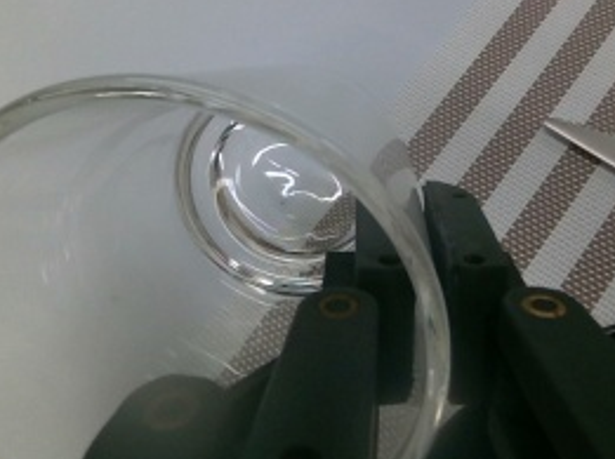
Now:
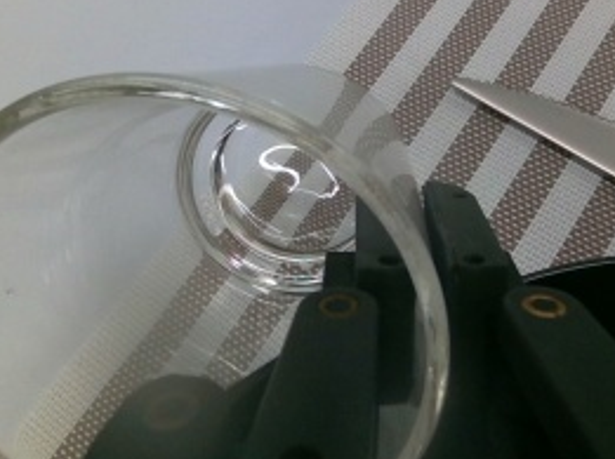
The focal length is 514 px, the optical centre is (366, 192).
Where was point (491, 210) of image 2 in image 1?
[581, 250]
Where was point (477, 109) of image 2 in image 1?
[567, 149]
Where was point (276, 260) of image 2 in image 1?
moved
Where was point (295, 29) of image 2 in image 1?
[388, 64]
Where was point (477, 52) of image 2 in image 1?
[567, 94]
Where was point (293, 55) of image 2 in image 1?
[386, 89]
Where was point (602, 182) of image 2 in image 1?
out of view
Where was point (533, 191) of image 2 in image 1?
out of view
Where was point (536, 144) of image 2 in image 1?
out of view
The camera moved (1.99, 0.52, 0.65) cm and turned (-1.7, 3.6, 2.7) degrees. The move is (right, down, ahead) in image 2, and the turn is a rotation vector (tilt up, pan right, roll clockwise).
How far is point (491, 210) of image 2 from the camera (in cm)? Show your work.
Match in image 1: (581, 250)
Lens distortion: small
With the camera's turn undone = (581, 250) rotated by (1.7, -3.6, -2.7) degrees = (546, 224)
Shift in x = 546 - 491 = 55 px
Pixels from centre = 546 - 366 = 180 px
Depth = (focal length * move right - pixels from centre * move ahead) / shift = (514 * 1.99 - 180 * 0.65) / 55 = (1022.86 - 117) / 55 = 905.86 / 55 = 16.5 cm
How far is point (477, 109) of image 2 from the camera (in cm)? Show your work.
Match in image 1: (567, 149)
Lens distortion: small
With the camera's turn undone = (567, 149) rotated by (1.7, -3.6, -2.7) degrees = (529, 126)
Shift in x = 529 - 477 = 52 px
Pixels from centre = 529 - 366 = 163 px
Depth = (focal length * move right - pixels from centre * move ahead) / shift = (514 * 1.99 - 163 * 0.65) / 52 = (1022.86 - 105.95) / 52 = 916.91 / 52 = 17.6 cm
